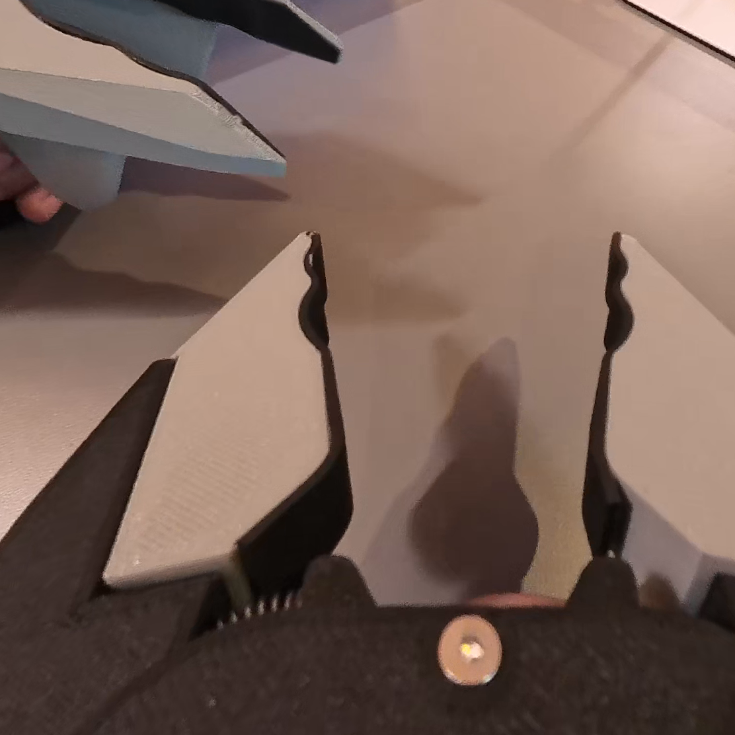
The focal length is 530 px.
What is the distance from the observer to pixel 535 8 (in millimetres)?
282

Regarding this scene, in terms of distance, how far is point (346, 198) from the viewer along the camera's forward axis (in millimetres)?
229

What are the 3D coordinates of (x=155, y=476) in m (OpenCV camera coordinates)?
(-0.026, 0.013, 0.080)

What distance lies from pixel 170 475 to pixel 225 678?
3.0cm

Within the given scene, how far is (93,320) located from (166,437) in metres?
0.149

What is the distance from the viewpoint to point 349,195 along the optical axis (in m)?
0.230

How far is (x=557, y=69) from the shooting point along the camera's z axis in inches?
10.09

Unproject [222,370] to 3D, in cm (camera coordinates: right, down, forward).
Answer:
(-2.2, -0.1, 9.4)

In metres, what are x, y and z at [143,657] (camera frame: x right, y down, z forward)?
(-0.021, 0.027, 0.063)

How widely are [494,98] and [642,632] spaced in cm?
26.1

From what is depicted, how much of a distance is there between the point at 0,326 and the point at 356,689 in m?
0.211

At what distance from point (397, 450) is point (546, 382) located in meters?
0.057

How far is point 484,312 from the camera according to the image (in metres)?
0.199

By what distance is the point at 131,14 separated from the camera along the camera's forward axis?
0.547 feet

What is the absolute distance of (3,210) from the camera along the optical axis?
22.9 centimetres

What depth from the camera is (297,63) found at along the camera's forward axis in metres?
0.272

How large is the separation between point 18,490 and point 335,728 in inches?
6.68

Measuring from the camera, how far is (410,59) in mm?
268
